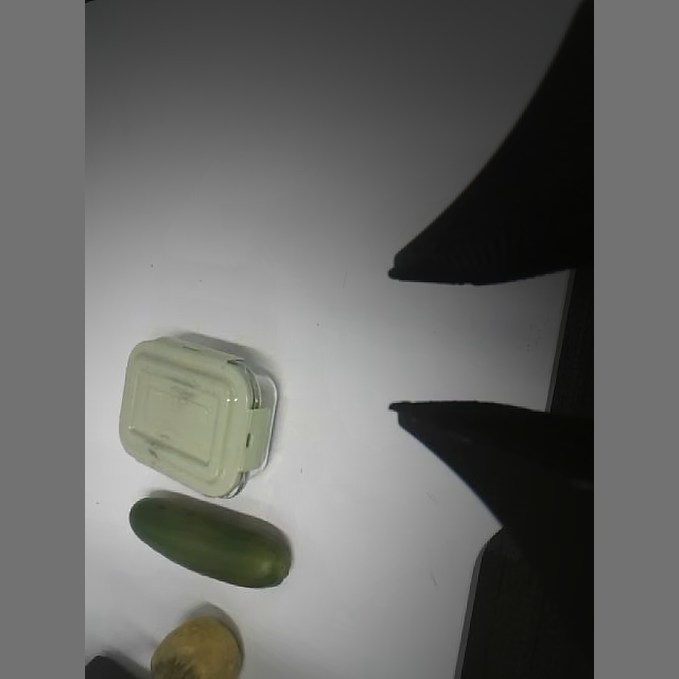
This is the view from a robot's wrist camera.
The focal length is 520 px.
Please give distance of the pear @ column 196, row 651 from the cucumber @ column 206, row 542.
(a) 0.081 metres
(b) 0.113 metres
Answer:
a
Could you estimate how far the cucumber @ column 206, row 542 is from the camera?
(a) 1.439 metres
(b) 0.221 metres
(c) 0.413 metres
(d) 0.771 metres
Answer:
c
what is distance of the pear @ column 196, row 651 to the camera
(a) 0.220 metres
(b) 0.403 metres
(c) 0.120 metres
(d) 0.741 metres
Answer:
b
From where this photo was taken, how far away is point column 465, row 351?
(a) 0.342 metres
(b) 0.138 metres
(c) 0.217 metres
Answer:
a
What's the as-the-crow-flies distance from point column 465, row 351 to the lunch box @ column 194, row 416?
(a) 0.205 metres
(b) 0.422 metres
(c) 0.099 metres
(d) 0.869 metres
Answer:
a
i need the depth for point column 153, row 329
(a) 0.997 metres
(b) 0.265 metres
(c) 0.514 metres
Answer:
c
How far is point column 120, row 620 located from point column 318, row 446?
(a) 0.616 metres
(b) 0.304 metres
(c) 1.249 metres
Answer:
b
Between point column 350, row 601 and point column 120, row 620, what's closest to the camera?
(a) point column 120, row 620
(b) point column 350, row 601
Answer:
b
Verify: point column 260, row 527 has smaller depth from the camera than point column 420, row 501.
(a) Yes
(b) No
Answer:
b
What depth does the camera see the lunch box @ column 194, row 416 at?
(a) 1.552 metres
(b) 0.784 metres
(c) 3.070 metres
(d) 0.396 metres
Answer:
d
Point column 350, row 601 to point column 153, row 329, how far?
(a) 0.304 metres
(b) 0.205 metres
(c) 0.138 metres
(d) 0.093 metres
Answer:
a
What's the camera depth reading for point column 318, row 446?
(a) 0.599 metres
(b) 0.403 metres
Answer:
b
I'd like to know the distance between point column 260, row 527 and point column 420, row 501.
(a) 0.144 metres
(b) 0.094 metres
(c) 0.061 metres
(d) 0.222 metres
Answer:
a
